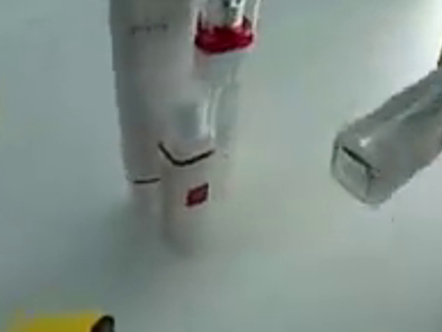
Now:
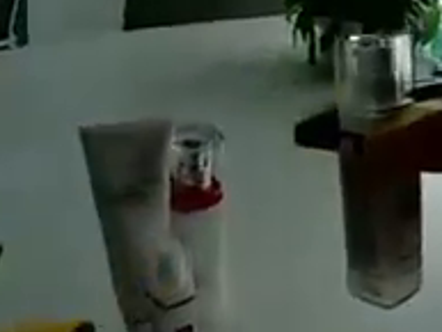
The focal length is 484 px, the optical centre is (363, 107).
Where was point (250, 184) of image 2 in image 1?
[270, 40]
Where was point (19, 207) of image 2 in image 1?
[18, 59]
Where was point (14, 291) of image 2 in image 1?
[8, 150]
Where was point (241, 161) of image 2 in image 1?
[260, 17]
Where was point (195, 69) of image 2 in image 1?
out of view
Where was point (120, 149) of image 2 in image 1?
out of view
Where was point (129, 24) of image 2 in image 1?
out of view
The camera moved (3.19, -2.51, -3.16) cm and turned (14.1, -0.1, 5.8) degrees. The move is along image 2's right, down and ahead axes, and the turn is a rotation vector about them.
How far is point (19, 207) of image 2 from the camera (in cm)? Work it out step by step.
Same point in image 1: (18, 59)
Lens distortion: too large to triangulate
Depth by eye ≈ 42.7 cm
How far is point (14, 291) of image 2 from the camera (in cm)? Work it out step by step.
Same point in image 1: (8, 150)
Lens distortion: too large to triangulate
Depth by eye ≈ 31.9 cm
